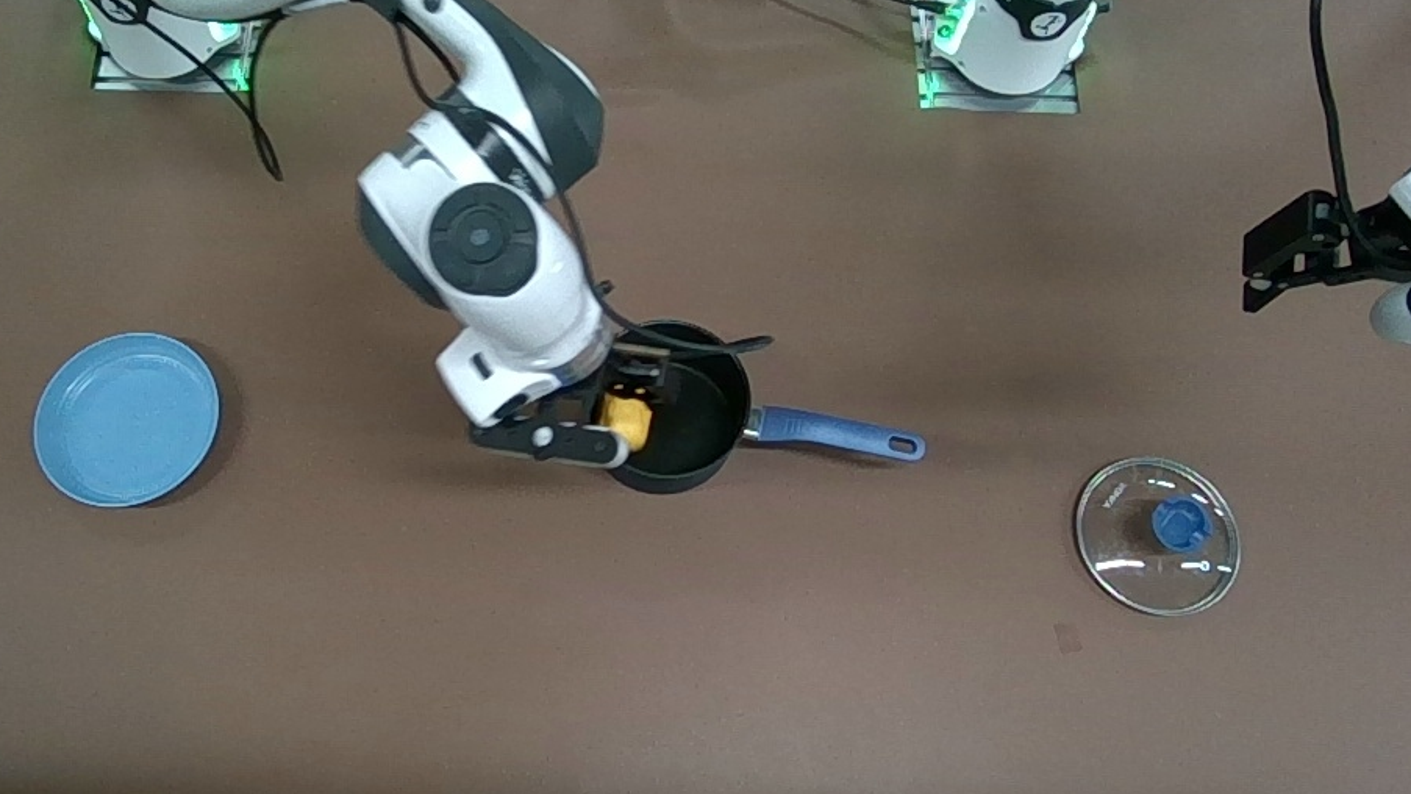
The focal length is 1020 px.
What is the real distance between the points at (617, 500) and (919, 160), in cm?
55.8
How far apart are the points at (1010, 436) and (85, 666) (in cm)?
100.1
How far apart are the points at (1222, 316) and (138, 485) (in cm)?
121.9
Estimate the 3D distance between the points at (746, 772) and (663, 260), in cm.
56.9
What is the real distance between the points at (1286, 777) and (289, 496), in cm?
104.3
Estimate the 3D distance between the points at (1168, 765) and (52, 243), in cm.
132.6
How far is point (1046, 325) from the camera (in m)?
1.15
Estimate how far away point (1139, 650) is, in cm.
103.7
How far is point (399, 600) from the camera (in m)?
1.05
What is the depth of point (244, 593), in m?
1.05
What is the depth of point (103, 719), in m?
1.02
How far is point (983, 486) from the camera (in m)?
1.09
